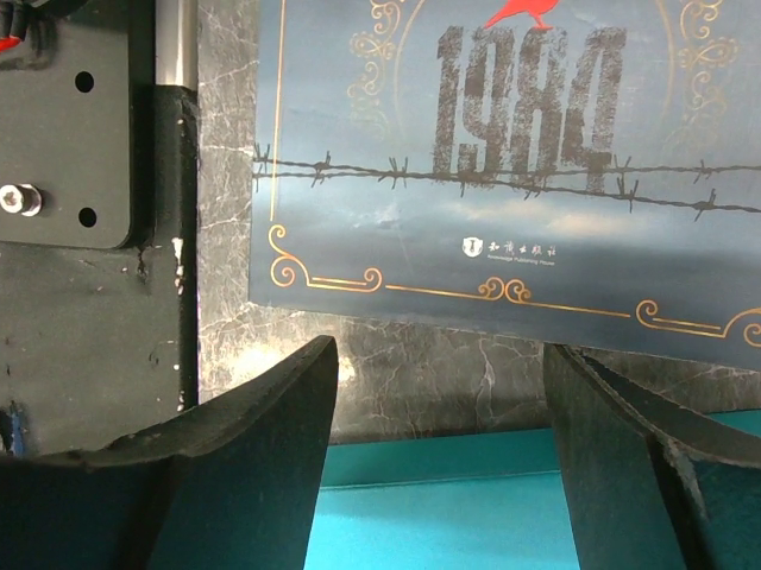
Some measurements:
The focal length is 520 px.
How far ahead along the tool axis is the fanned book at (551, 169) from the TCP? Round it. 2 centimetres.
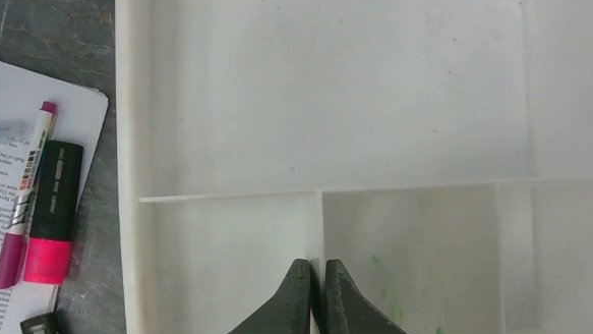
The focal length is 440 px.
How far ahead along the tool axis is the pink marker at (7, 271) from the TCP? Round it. 9 centimetres.
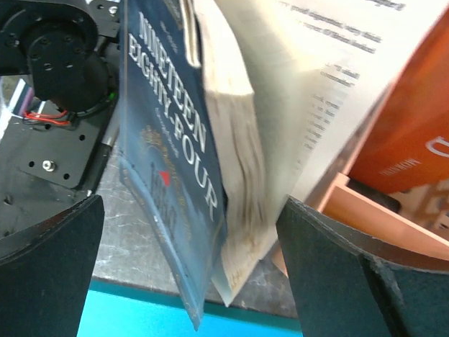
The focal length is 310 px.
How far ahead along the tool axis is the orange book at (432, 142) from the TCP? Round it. 3 centimetres.
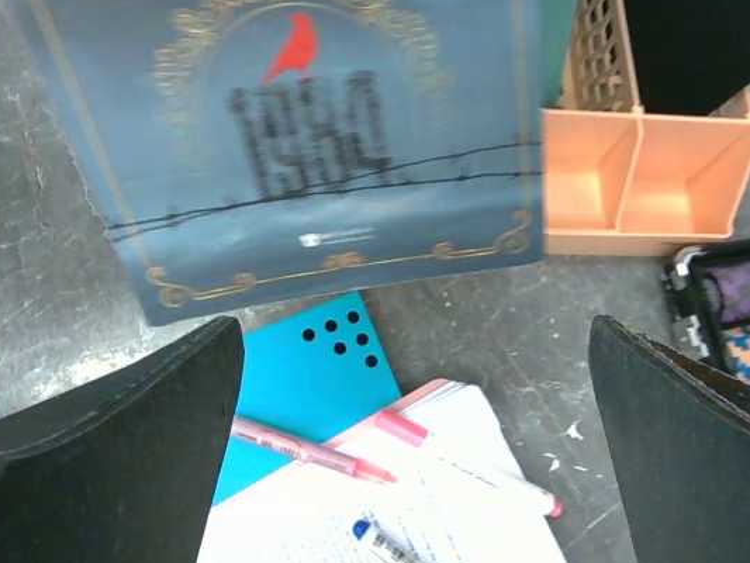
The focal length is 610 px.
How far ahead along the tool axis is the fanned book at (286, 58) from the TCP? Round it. 8 centimetres.
